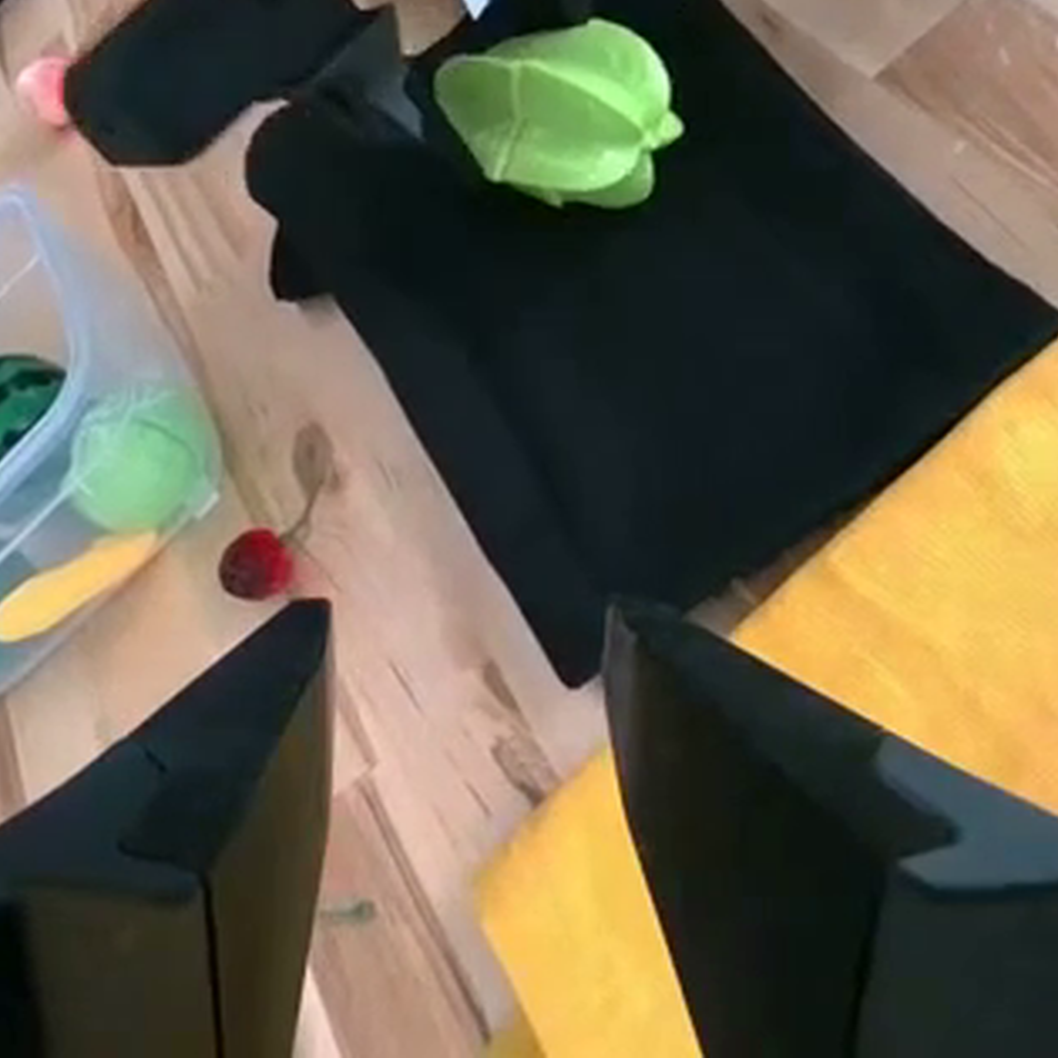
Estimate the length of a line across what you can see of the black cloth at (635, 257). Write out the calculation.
True span: about 13.9 cm
Edges: (415, 421), (825, 118)
Apparent span = sqrt((825 - 415)^2 + (421 - 118)^2) = 510 px
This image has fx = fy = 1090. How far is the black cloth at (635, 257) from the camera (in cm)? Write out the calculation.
Depth = focal length * true span / apparent span = 1090 * 13.9 / 510 = 29.7 cm
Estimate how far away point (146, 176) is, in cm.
48.3
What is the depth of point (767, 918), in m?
0.071
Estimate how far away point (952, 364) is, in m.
0.246
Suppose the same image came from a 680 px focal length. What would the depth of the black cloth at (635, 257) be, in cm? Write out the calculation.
Depth = focal length * true span / apparent span = 680 * 13.9 / 510 = 18.5 cm
